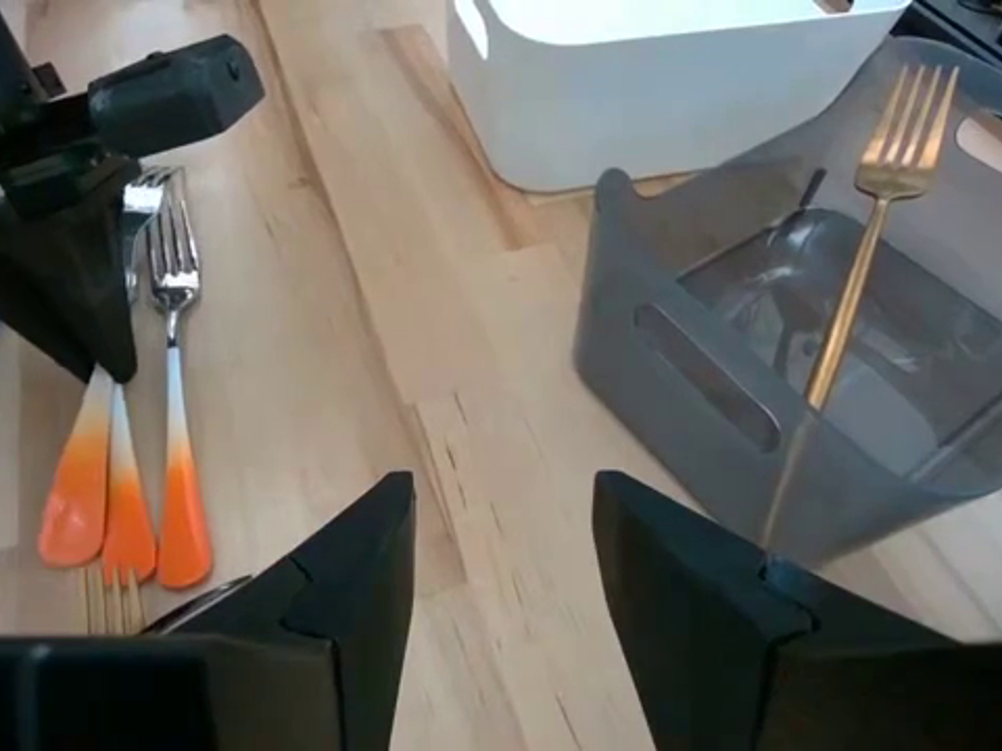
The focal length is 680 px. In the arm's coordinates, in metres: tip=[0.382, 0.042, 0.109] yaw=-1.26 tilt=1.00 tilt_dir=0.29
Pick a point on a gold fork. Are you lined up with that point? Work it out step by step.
Gold fork: at (863, 251)
Where the gripper would land if lowered vertically: (473, 677)
Error right in the picture: about 0.152 m
Error up in the picture: about 0.146 m
Picture right, in the arm's axes = (cos(yaw), sin(yaw)) = (cos(-1.26), sin(-1.26)) = (0.306, -0.952)
Picture up, in the arm's axes = (-sin(yaw), cos(yaw)) = (0.952, 0.306)
Move = error right * picture right + error up * picture up = 0.152 * (0.306, -0.952) + 0.146 * (0.952, 0.306) = (0.186, -0.100) m
Goal = tip + move = (0.382, 0.042) + (0.186, -0.100) = (0.568, -0.058) m
Distance to move = sqrt(0.186^2 + (-0.100)^2) = 0.211 m
Lined up (within 0.02 m)? 0.211 >= 0.02, so no
